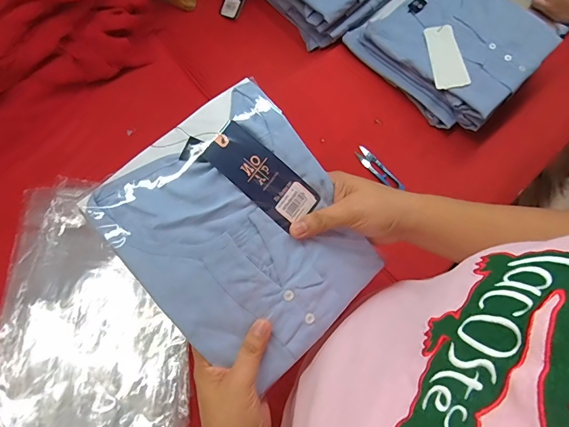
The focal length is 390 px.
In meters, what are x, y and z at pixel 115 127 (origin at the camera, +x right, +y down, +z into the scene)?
(-0.279, -0.142, 0.644)

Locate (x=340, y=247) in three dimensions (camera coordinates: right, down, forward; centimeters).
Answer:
(5.9, 3.5, 41.2)

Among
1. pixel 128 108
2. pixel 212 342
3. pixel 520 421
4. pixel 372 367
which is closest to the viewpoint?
pixel 520 421

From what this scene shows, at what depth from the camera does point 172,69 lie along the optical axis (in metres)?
0.696

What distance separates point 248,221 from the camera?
1.227 feet

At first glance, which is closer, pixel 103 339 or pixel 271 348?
pixel 271 348

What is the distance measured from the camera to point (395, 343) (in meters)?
0.294

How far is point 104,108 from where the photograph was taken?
2.117 ft

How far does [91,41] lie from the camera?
61.3cm

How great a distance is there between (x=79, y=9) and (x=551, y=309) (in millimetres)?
674

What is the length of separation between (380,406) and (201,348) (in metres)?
0.182

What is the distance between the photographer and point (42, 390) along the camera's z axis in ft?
1.766

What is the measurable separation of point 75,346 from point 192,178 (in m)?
0.363

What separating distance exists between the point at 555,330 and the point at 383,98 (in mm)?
564

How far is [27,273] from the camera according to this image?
57.9 cm

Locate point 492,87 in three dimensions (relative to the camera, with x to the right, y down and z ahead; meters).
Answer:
(0.335, -0.202, 0.627)

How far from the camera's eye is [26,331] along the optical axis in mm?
554

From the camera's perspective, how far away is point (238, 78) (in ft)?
2.311

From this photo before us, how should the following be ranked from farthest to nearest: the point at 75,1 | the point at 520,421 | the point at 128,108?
1. the point at 128,108
2. the point at 75,1
3. the point at 520,421

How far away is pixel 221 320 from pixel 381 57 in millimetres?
543

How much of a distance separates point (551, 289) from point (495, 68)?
1.719 feet

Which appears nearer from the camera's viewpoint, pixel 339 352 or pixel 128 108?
pixel 339 352
